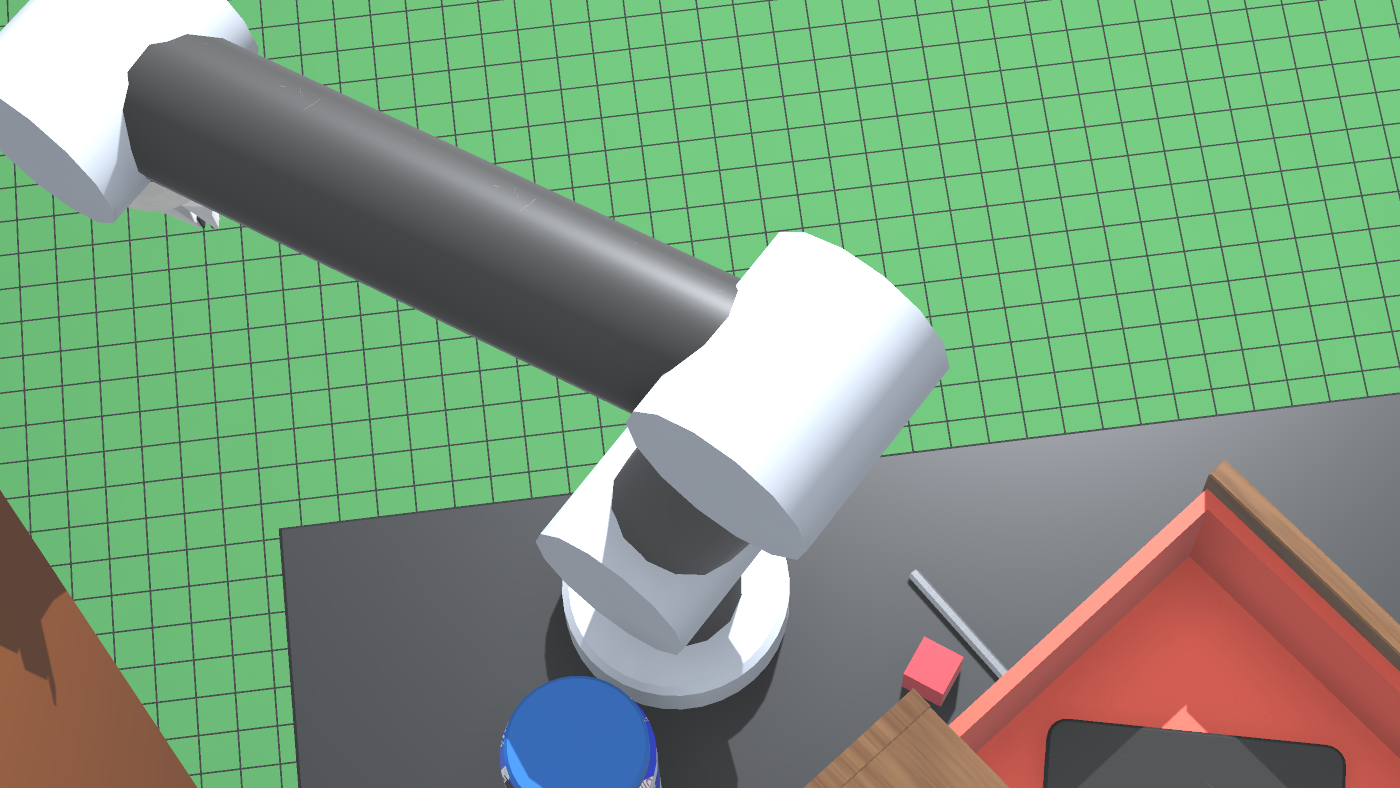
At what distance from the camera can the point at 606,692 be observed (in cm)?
165.9

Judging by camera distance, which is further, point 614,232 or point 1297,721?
point 1297,721

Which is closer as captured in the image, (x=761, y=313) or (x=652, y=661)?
(x=761, y=313)

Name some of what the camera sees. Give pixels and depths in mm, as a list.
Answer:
- block (932, 671): 1745 mm

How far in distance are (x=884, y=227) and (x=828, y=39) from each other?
19.5 centimetres

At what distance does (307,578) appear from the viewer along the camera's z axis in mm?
1799

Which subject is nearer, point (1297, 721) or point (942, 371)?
point (942, 371)

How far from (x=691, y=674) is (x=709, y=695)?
0.061 ft

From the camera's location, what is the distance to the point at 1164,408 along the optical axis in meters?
2.69

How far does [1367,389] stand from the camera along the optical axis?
269.4 centimetres

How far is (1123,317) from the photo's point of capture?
272.4cm

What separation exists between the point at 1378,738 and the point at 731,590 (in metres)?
0.35

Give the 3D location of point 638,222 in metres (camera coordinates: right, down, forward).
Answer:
(-0.055, -0.153, 2.767)

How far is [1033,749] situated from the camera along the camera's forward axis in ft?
5.33

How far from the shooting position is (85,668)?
6.324ft

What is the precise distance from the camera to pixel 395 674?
177.6 cm

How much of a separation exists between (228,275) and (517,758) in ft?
3.91

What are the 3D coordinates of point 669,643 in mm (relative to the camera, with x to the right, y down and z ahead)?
(-16, 131, 1639)
